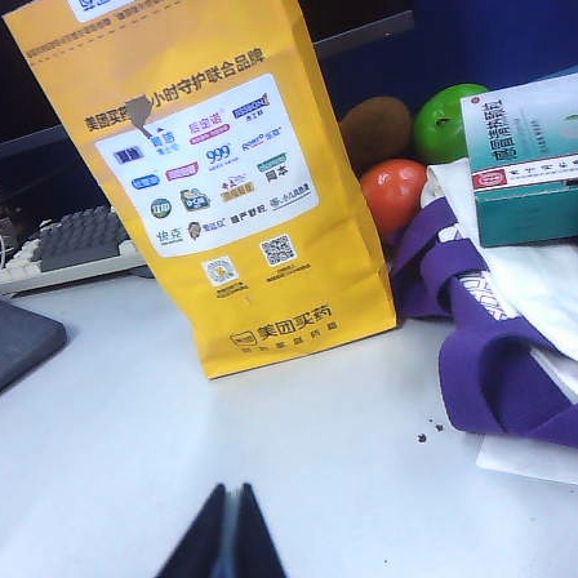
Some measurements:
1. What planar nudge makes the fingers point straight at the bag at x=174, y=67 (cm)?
Roughly 5.9 centimeters to the left and 0.5 centimeters up.
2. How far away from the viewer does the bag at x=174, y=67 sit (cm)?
That's 32.5 centimeters.
